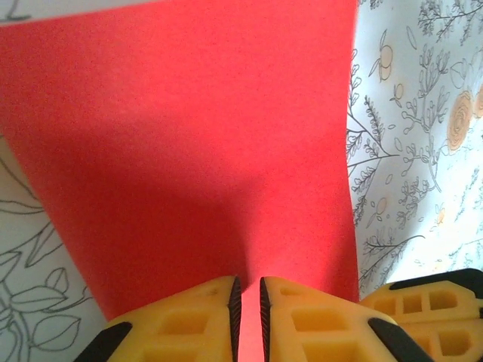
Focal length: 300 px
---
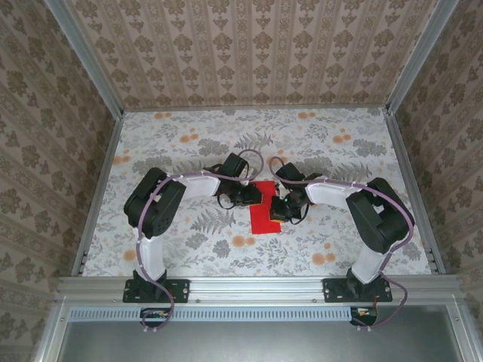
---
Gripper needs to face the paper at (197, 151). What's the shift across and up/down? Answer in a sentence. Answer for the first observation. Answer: Move the gripper 1.3 cm left and 4.7 cm up.
